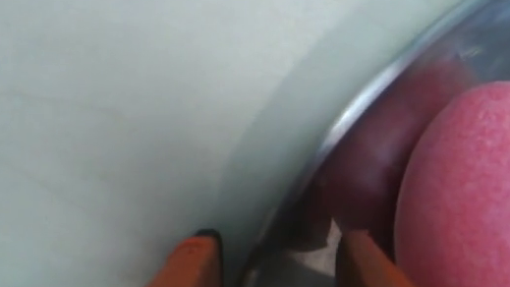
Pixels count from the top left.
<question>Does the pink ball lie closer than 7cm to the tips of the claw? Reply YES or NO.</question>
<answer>YES</answer>
